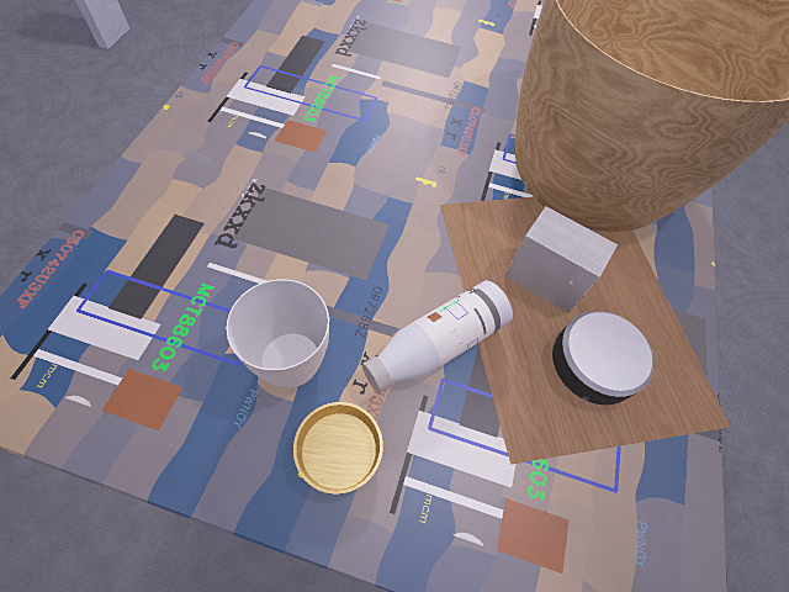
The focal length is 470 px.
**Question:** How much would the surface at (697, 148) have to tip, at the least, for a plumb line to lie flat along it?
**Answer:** 2°

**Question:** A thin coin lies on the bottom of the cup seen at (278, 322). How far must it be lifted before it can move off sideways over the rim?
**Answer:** 79 millimetres

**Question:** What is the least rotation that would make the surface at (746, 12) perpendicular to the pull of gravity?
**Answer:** 88°

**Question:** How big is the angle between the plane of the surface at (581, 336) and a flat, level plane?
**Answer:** 0°

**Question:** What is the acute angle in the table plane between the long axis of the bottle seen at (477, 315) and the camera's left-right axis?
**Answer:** 34°

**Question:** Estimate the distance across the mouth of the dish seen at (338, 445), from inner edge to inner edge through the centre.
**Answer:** 69 millimetres

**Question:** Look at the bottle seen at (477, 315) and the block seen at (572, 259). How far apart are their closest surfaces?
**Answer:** 43 millimetres

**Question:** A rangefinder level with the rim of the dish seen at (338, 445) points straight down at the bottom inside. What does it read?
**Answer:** 18 millimetres

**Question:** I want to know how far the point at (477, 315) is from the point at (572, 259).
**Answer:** 101 millimetres

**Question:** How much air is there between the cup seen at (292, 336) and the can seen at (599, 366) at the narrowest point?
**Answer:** 214 millimetres

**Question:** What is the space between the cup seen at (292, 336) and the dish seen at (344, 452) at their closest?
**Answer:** 26 millimetres

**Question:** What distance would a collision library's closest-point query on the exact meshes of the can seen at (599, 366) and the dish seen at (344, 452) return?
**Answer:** 179 millimetres

